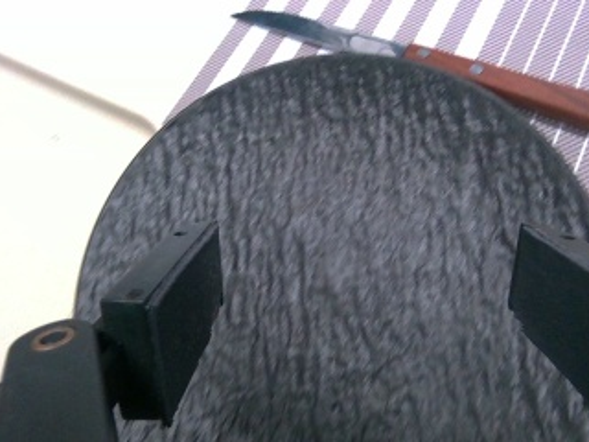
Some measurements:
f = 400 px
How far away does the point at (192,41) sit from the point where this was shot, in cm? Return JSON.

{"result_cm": 24.0}

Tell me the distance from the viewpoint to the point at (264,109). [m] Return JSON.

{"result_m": 0.191}

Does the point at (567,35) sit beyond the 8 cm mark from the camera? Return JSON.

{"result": true}

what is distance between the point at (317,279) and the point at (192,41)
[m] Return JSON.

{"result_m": 0.163}

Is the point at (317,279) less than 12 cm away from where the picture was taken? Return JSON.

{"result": false}

